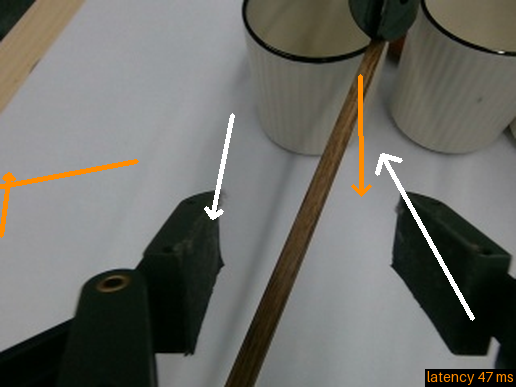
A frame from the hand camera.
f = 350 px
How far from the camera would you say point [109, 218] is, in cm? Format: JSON {"answer_cm": 26.3}
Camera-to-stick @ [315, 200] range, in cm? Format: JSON {"answer_cm": 11.2}
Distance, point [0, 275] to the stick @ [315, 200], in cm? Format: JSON {"answer_cm": 25.0}
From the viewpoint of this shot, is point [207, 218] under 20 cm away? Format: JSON {"answer": true}
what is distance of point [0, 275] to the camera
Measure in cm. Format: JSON {"answer_cm": 25.4}
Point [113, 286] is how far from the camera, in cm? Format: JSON {"answer_cm": 6.9}
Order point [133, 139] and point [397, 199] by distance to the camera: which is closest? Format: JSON {"answer": "point [397, 199]"}
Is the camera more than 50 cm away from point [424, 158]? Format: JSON {"answer": false}
